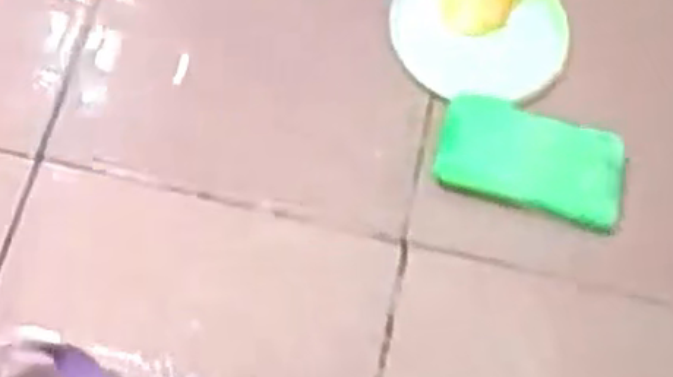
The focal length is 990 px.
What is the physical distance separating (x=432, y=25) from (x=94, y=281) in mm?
238

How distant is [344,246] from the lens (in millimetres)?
519

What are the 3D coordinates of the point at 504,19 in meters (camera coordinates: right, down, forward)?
(0.097, -0.098, 0.576)

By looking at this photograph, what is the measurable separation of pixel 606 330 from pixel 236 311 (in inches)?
7.41

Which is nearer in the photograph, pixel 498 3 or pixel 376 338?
pixel 376 338

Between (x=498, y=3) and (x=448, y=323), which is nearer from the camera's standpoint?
(x=448, y=323)

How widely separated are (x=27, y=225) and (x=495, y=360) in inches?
9.92

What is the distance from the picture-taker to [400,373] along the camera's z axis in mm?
490

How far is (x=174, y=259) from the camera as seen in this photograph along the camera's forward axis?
1.684ft

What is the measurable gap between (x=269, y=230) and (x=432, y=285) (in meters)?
0.09

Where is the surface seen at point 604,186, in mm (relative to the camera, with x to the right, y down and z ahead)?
(140, -1, 524)

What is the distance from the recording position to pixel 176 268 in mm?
512

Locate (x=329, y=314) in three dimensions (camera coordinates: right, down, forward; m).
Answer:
(-0.003, 0.064, 0.503)

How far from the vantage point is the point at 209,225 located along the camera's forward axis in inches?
20.52

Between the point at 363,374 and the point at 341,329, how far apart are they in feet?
0.09

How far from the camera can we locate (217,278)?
51.0cm

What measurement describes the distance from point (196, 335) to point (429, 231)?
0.13 m

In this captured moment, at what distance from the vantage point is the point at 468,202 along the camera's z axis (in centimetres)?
53.0

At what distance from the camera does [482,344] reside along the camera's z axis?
0.50 metres

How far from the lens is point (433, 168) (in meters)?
0.53

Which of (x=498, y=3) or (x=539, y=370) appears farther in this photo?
(x=498, y=3)
